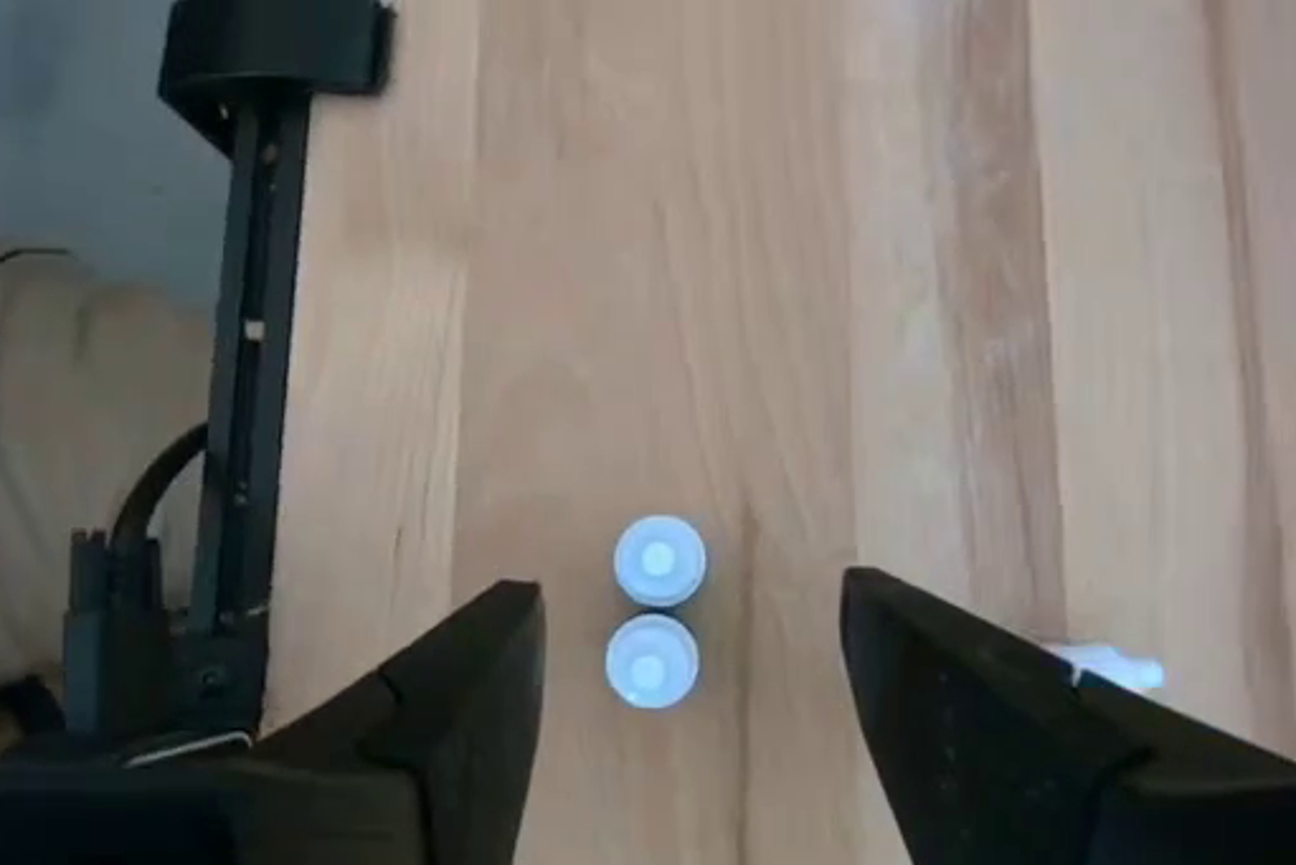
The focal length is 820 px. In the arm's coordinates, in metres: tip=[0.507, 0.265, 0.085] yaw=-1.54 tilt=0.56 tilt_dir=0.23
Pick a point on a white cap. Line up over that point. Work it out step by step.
White cap: at (660, 564)
Where the gripper would land: (706, 601)
Offset right in the image ≈ -0.008 m
Offset up in the image ≈ 0.006 m
Image right, in the arm's axes = (cos(yaw), sin(yaw)) = (cos(-1.54), sin(-1.54)) = (0.031, -1.000)
Image up, in the arm's axes = (-sin(yaw), cos(yaw)) = (1.000, 0.031)
Move = offset right × image right + offset up × image up = -0.008 × (0.031, -1.000) + 0.006 × (1.000, 0.031) = (0.006, 0.008) m
New position = tip + move = (0.507, 0.265) + (0.006, 0.008) = (0.513, 0.273) m
Distance to move = √(0.006² + 0.008²) = 0.010 m
Lined up before moving (within 0.02 m)? 0.010 < 0.02, so yes
